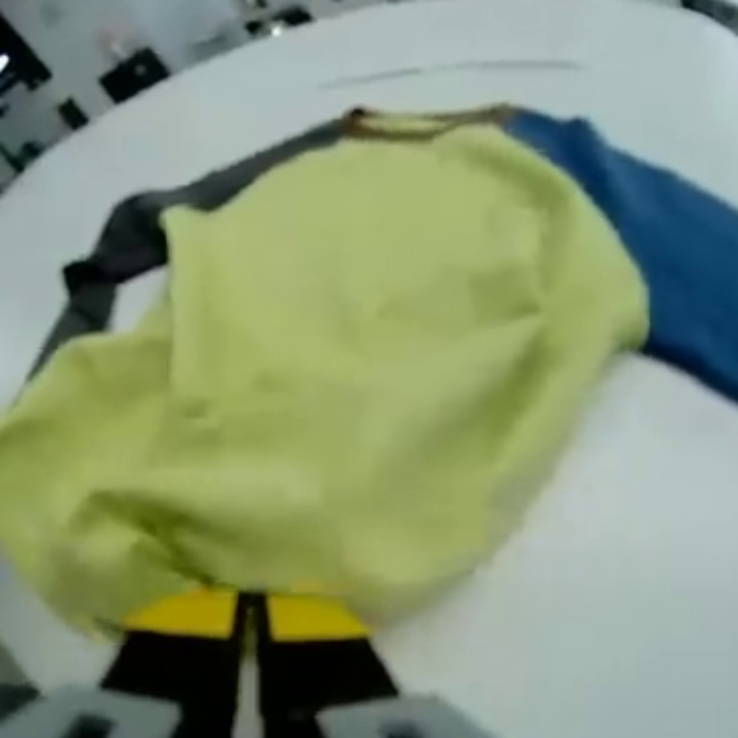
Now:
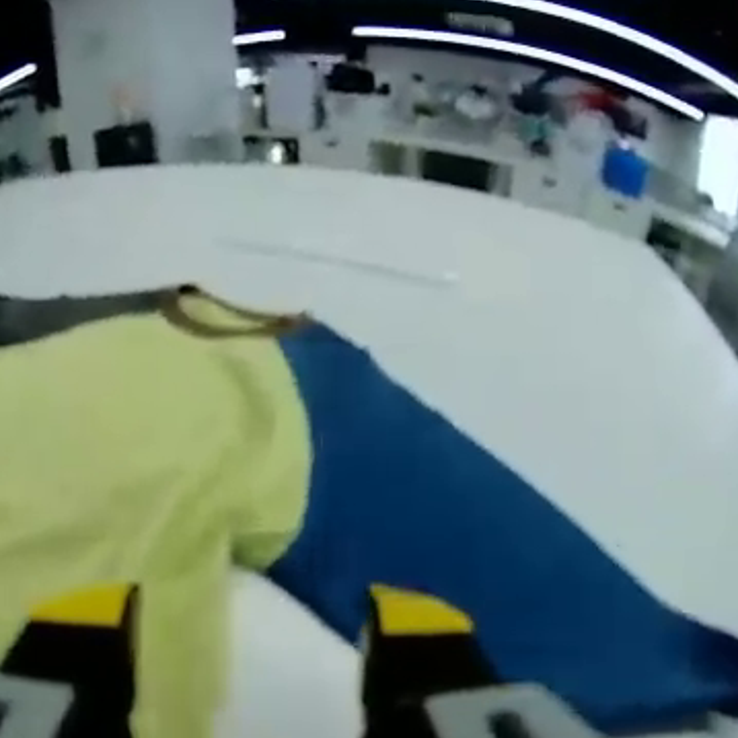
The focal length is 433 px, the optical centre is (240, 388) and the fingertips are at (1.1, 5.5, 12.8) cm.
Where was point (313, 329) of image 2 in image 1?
[519, 113]
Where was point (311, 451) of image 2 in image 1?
[607, 218]
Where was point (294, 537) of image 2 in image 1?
[648, 304]
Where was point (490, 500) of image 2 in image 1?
out of view
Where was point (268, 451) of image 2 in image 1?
[571, 225]
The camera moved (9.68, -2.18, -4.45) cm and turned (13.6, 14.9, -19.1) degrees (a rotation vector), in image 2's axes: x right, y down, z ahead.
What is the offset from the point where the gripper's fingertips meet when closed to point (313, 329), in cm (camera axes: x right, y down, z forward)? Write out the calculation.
Same point in image 1: (519, 113)
Lens distortion: too large to triangulate
Estimated depth ≈ 33.1 cm
Right of the camera = (x − centre x) × depth / focal length = (313 − 240) × 33.1 / 433 = 5.6 cm
Down from the camera = (y − centre y) × depth / focal length = (329 − 388) × 33.1 / 433 = -4.5 cm
From the fingertips = (right, down, depth) − fingertips = (5.6, -4.5, 33.1) − (1.1, 5.5, 12.8) = (4.5, -10.0, 20.3) cm
Between the fingers? no
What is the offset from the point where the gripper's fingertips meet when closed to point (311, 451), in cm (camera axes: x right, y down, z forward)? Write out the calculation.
Same point in image 1: (607, 218)
Lens distortion: too large to triangulate
Estimated depth ≈ 23.0 cm
Right of the camera = (x − centre x) × depth / focal length = (311 − 240) × 23.0 / 433 = 3.8 cm
Down from the camera = (y − centre y) × depth / focal length = (451 − 388) × 23.0 / 433 = 3.3 cm
From the fingertips = (right, down, depth) − fingertips = (3.8, 3.3, 23.0) − (1.1, 5.5, 12.8) = (2.7, -2.2, 10.2) cm
Between the fingers? no
